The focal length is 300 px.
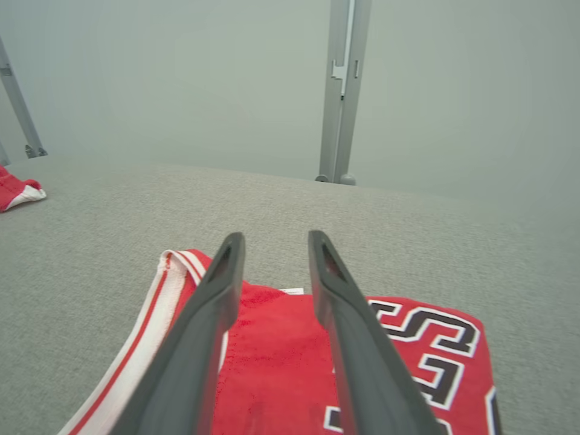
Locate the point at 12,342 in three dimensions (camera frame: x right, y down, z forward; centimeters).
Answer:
(-20.6, 9.4, 19.7)

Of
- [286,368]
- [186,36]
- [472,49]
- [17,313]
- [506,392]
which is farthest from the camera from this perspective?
[186,36]

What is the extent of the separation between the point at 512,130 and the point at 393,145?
22.8 centimetres

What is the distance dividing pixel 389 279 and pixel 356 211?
11.7 centimetres

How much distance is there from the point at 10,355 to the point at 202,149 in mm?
694

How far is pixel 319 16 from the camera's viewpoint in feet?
1.97

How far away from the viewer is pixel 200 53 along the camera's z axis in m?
0.68

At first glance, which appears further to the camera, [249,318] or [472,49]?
[472,49]

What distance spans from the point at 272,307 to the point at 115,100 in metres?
0.86

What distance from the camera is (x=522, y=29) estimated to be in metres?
0.54

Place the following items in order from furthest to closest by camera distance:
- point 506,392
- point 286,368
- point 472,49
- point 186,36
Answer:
point 186,36 → point 472,49 → point 506,392 → point 286,368

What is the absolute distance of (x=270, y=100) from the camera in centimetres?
70.8

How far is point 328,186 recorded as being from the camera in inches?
16.99

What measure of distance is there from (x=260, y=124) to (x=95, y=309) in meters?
0.61

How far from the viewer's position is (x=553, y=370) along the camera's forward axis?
0.20 m

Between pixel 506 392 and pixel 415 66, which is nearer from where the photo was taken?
pixel 506 392

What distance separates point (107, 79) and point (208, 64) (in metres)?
0.32

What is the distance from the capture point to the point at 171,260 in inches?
8.76

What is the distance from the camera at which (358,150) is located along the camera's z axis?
2.408 ft

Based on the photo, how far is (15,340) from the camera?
0.20 meters

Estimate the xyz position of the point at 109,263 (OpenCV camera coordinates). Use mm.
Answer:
(-170, 43, 265)

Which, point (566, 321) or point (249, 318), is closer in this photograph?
point (249, 318)

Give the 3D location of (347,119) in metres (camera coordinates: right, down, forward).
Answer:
(0.131, -0.227, 0.701)
